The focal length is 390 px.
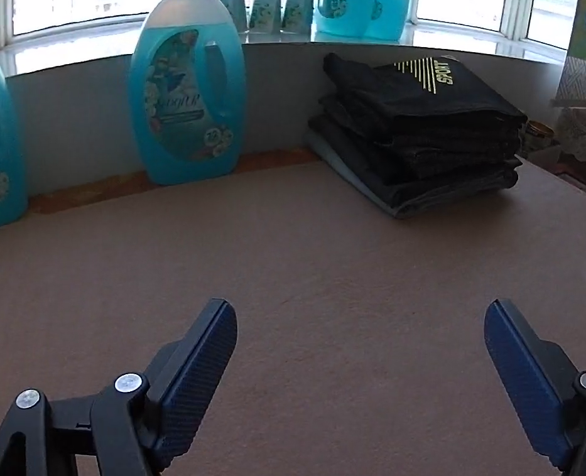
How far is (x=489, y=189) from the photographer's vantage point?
0.524m

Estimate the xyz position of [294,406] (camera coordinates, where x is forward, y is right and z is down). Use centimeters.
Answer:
(25.7, -0.3, 11.9)

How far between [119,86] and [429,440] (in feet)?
1.812

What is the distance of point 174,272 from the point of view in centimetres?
37.3

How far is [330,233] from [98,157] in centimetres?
37.5

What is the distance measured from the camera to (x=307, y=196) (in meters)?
0.507

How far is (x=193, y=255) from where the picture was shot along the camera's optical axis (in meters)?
0.397

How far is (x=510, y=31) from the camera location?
1600 millimetres

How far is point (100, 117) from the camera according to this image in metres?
0.501

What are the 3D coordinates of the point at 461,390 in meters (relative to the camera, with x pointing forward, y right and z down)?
(0.260, 0.123, 0.120)

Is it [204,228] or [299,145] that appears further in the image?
[299,145]

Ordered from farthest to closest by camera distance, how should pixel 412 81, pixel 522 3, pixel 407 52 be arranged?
pixel 522 3 > pixel 407 52 > pixel 412 81

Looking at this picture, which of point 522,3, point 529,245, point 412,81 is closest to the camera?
point 529,245

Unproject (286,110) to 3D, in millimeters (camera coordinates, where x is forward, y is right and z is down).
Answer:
(616, -14, -209)

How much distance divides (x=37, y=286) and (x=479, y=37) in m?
1.875

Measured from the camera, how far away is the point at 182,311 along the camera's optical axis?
13.02 inches

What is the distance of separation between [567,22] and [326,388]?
2048mm

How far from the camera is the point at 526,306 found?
0.332 metres

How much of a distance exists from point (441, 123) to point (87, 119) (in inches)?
19.44

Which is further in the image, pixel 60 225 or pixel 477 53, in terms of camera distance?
pixel 477 53

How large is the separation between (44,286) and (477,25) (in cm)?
202.9

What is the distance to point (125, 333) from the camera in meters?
0.306

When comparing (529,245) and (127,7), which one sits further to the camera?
(127,7)
